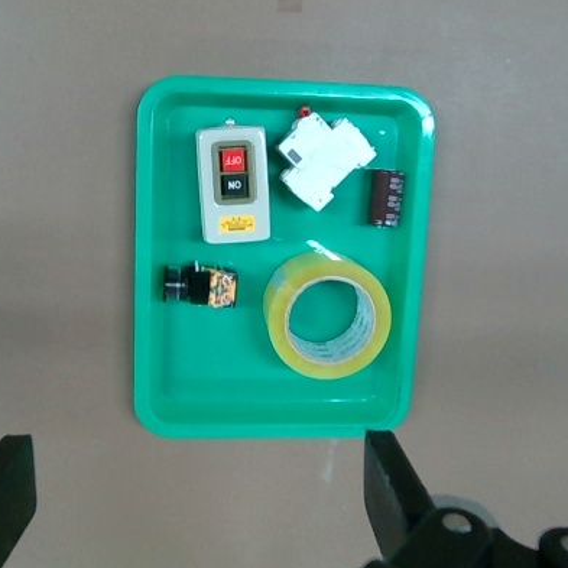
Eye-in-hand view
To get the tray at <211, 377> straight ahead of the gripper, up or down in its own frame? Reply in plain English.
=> To aim directly at the tray at <211, 377>, the end effector must shift, in its own frame, down.
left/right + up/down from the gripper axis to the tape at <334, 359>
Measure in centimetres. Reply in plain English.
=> It's 9.9 cm right and 8.5 cm down in the gripper's frame.
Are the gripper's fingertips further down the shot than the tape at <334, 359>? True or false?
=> True.
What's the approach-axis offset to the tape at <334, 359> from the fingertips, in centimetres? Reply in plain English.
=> Close to 34.4 cm.
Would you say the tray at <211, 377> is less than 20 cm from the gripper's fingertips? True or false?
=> false
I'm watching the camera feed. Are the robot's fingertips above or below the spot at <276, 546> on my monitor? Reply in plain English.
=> In the picture, the robot's fingertips are above the spot at <276, 546>.
